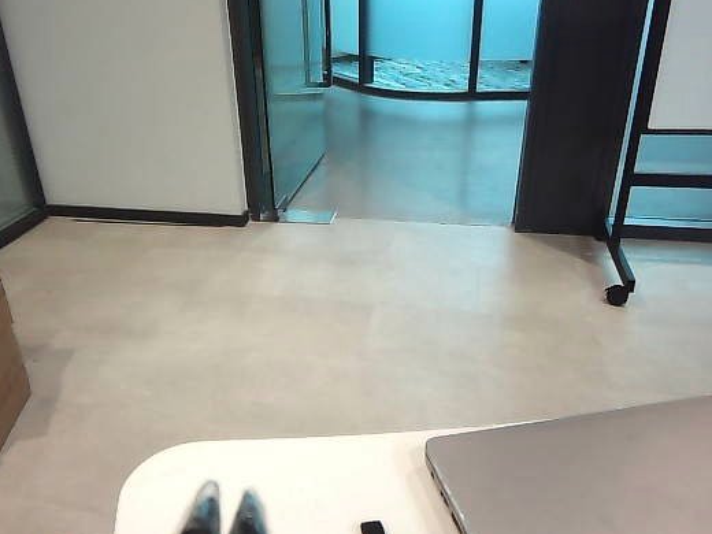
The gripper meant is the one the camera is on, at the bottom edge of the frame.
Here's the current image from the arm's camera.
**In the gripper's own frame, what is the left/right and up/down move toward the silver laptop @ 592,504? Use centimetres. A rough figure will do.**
19 centimeters to the right; 22 centimeters down

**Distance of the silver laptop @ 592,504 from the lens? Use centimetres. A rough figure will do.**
36 centimeters

